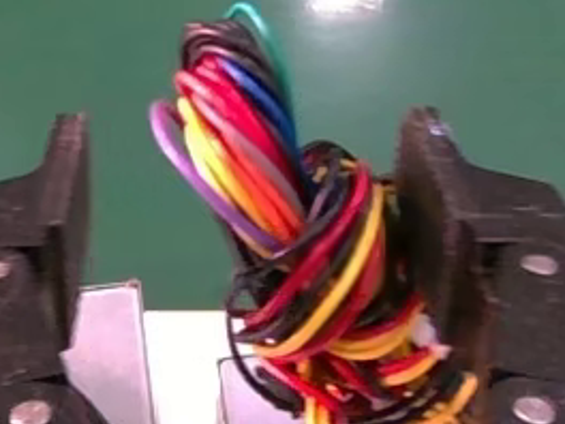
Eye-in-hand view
The estimated depth of pixel [403, 18] from the camera is 1.47 m.
Looking through the camera, pixel [52, 46] is about 1.38 m away.
In camera coordinates, pixel [420, 46] has a depth of 1.45 m.
Relative to the camera, pixel [491, 20] sits at a depth of 1.49 m.
The depth at pixel [343, 41] is 1.43 m.
The photo places pixel [386, 7] at a depth of 1.48 m.
In the real scene, pixel [491, 20] and pixel [403, 18] are separated by 0.14 m, point to point.
